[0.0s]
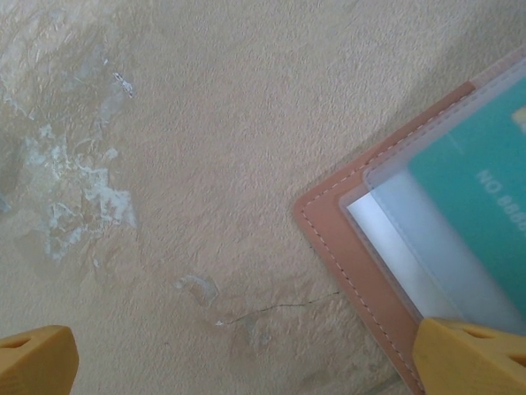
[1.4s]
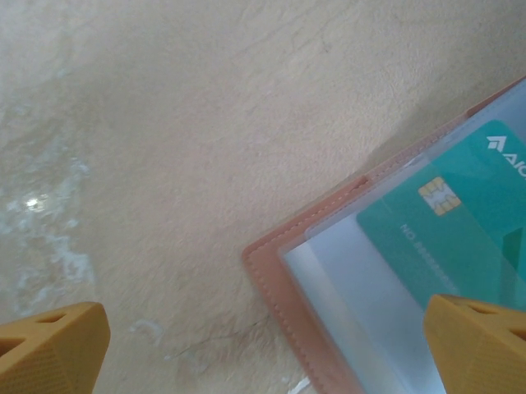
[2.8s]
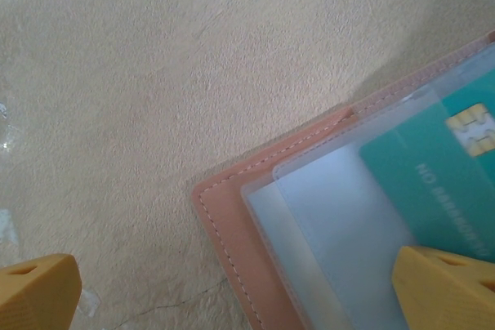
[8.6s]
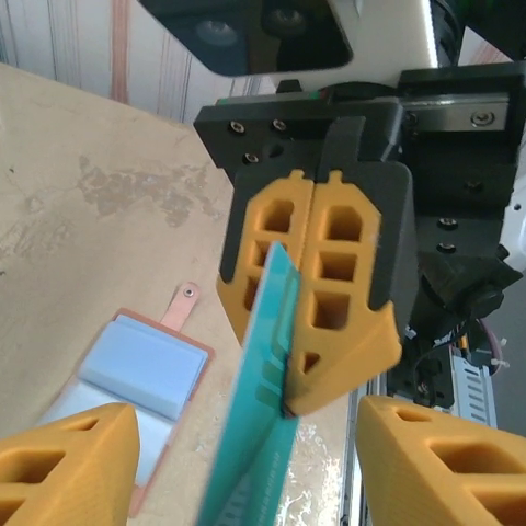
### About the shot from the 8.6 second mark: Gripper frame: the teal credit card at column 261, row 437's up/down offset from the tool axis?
down: 1.3 centimeters

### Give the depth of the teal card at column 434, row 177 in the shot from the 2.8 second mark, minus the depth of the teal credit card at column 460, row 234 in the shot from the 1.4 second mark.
-2.4 centimeters

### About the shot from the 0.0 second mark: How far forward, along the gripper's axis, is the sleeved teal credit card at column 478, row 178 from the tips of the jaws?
1.1 centimeters

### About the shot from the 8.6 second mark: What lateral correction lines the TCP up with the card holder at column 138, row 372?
left: 9.2 centimeters

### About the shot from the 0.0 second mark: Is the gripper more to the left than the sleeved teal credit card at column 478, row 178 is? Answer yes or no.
yes

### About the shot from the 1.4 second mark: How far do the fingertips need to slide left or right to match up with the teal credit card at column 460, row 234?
right: 6.9 centimeters

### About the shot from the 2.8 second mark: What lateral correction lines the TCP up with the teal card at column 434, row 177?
right: 5.5 centimeters

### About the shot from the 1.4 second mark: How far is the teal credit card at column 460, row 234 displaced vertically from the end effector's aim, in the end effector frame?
up: 1.1 centimeters

